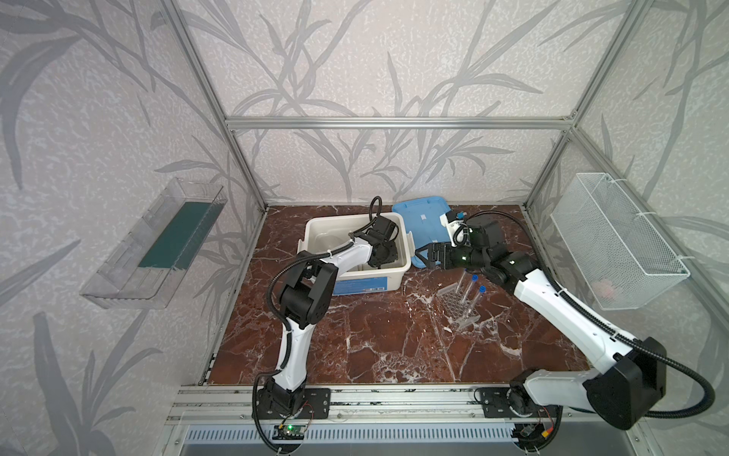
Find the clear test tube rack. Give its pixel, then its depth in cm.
(457, 308), 90.9 cm
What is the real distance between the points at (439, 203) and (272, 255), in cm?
72.4
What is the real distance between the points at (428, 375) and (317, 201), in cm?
83.8
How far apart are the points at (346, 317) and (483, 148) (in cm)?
79.7
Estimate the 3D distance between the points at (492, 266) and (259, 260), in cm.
84.2
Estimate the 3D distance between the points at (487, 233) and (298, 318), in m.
0.429
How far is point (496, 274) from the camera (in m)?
0.555
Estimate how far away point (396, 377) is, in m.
0.799
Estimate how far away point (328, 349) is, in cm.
84.7
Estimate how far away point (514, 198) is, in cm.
126.9
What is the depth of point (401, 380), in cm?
79.3
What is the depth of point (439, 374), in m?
0.805
